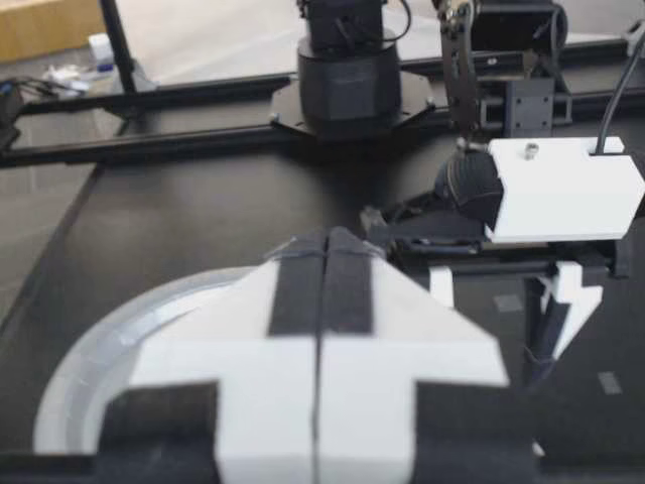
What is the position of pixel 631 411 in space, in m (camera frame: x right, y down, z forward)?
(0.196, 0.101, 0.403)

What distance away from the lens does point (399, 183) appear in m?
0.668

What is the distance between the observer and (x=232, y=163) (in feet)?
2.450

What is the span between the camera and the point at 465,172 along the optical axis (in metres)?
0.292

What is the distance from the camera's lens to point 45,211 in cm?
195.6

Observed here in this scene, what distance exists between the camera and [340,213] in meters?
0.632

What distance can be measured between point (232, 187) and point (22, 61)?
344.9cm

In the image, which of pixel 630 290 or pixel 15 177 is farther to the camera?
pixel 15 177

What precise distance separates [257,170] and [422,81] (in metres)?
0.254

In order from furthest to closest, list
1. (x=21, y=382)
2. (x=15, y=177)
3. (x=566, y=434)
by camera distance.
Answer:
(x=15, y=177)
(x=21, y=382)
(x=566, y=434)

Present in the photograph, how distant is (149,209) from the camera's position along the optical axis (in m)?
0.681

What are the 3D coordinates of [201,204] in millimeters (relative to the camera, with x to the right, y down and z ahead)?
(-125, -50, 677)

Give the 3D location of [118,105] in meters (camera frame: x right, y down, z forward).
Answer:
(-0.288, -0.209, 0.918)

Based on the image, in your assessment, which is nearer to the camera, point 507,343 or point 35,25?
point 507,343

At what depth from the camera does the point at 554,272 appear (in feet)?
1.013

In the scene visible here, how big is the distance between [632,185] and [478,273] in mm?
79

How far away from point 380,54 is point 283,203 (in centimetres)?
21.0

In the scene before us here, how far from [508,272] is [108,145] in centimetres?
60.3

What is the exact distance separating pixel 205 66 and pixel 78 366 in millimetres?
652

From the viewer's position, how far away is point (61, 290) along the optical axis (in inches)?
22.65

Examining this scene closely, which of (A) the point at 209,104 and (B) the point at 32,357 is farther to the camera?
(A) the point at 209,104

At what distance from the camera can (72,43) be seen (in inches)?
144.21

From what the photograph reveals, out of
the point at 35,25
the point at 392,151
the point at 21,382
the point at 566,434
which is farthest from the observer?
the point at 35,25
